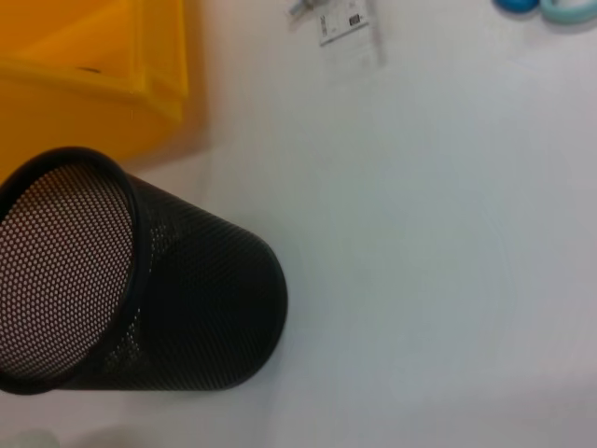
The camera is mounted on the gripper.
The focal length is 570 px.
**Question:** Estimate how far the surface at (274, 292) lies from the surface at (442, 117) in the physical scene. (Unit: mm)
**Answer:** 106 mm

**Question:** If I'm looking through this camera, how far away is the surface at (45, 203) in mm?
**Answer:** 207 mm

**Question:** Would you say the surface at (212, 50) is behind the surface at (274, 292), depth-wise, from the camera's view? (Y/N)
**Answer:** Y

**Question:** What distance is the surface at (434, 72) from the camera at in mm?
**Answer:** 256 mm

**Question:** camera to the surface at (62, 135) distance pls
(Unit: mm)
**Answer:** 276 mm

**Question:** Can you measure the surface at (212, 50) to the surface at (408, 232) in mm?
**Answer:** 159 mm

